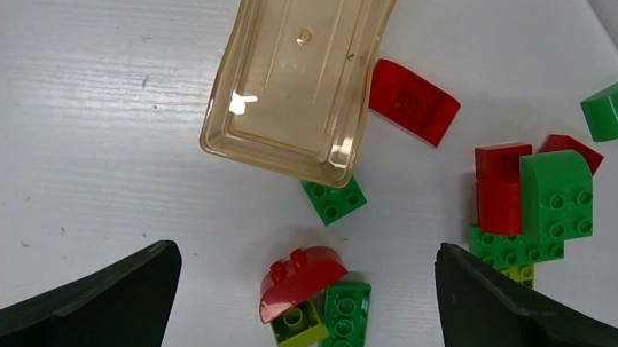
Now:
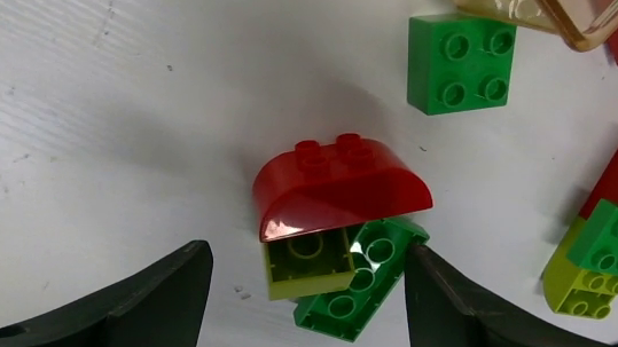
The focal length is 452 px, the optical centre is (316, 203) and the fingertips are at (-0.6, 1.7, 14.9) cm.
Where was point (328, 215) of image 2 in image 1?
[292, 298]
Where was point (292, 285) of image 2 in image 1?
[289, 342]
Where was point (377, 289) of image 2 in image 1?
[359, 330]
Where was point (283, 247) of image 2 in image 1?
[281, 322]
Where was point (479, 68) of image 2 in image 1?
[339, 192]
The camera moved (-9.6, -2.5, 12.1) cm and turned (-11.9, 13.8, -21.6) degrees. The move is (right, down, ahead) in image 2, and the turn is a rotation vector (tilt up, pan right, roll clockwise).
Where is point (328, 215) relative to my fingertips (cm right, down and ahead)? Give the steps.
Same point in image 1: (292, 298)
Lens distortion: small
Corrected for the turn = (292, 298) rotated by (11.9, -13.8, 21.6) degrees = (166, 170)
Shift in x = 166 - 328 = -162 px
Pixels from centre = 166 - 316 = -150 px
Depth = (focal length * move right - pixels from centre * move ahead) / shift = (452 * (-9.6) - (-150) * 12.1) / (-162) = (-4339.2 - (-1815)) / (-162) = -2524.2 / (-162) = 15.6 cm
Right of the camera = (x - centre x) * depth / focal length = (328 - 316) * 15.6 / 452 = 0.4 cm
Down from the camera = (y - centre y) * depth / focal length = (215 - 203) * 15.6 / 452 = 0.4 cm
Offset = (right, down, depth) - fingertips = (0.4, 0.4, 15.6) - (-0.6, 1.7, 14.9) = (1.0, -1.3, 0.7) cm
Between the fingers? maybe
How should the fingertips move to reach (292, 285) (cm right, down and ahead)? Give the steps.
Same point in image 1: (289, 342)
Lens distortion: small
Corrected for the turn = (289, 342) rotated by (11.9, -13.8, 21.6) degrees = (148, 210)
Shift in x = 148 - 292 = -144 px
Pixels from centre = 148 - 316 = -168 px
Depth = (focal length * move right - pixels from centre * move ahead) / shift = (452 * (-9.6) - (-168) * 12.1) / (-144) = (-4339.2 - (-2032.8)) / (-144) = -2306.4 / (-144) = 16.0 cm
Right of the camera = (x - centre x) * depth / focal length = (292 - 316) * 16.0 / 452 = -0.8 cm
Down from the camera = (y - centre y) * depth / focal length = (285 - 203) * 16.0 / 452 = 2.9 cm
Offset = (right, down, depth) - fingertips = (-0.8, 2.9, 16.0) - (-0.6, 1.7, 14.9) = (-0.2, 1.2, 1.1) cm
Between the fingers? maybe
